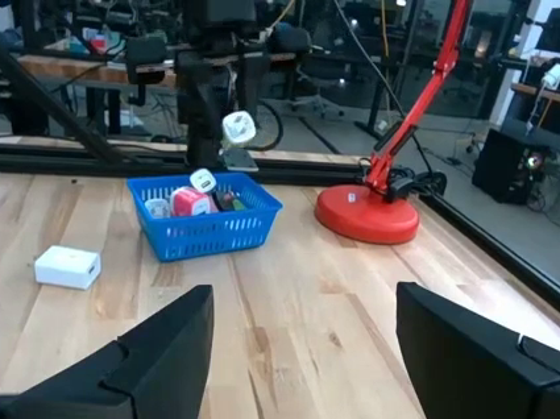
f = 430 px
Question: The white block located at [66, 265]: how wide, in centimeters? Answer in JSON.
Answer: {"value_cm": 3.6}

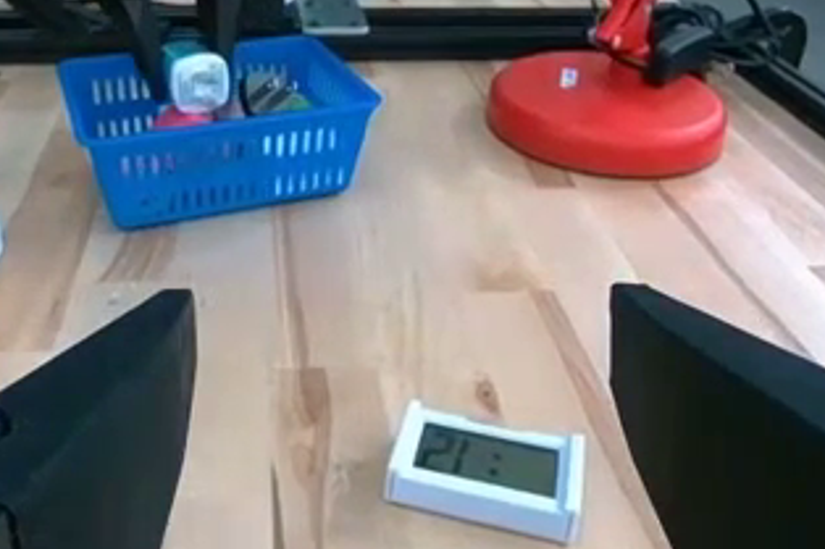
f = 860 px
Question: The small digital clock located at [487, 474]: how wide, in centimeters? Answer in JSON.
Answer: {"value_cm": 3.1}

